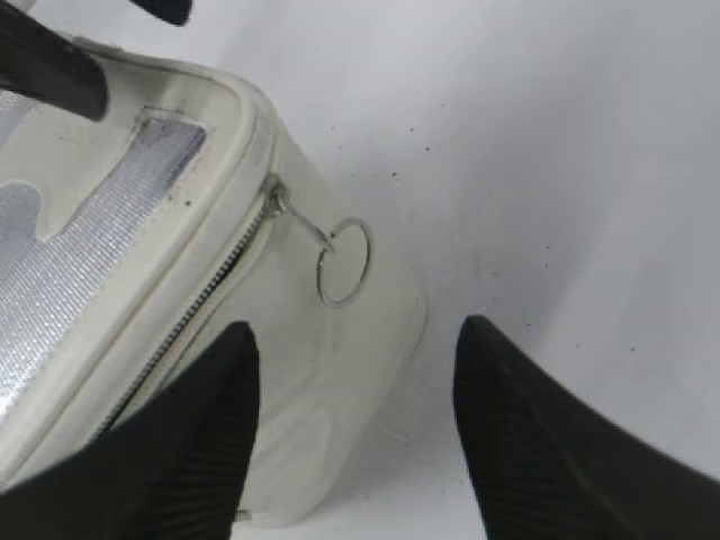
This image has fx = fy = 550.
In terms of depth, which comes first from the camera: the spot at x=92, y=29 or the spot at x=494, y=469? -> spot at x=494, y=469
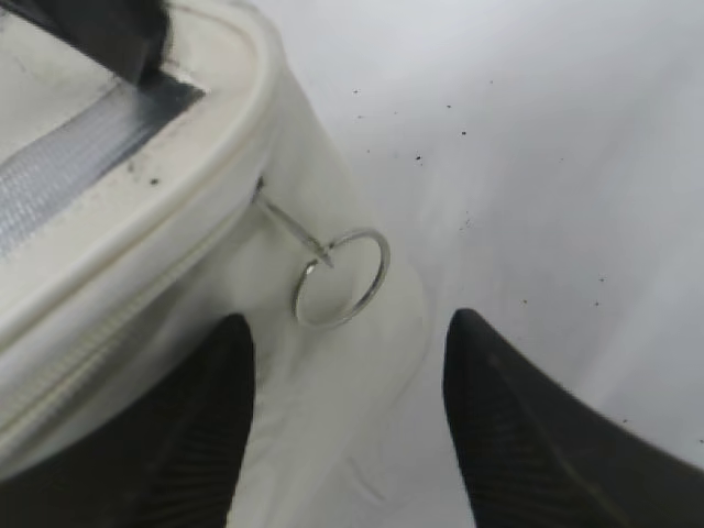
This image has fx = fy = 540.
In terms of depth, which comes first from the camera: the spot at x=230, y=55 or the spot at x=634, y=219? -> spot at x=230, y=55
